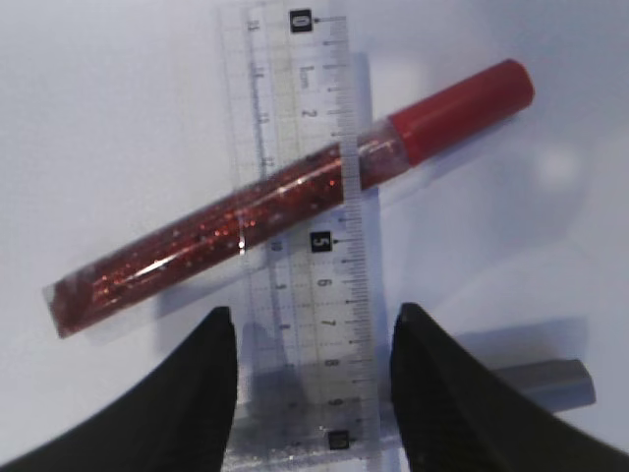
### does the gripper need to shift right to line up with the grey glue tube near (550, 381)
yep

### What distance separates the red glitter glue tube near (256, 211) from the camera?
12 cm

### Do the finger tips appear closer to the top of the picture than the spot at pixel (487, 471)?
yep

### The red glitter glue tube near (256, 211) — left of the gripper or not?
yep

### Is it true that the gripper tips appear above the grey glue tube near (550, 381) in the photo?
yep

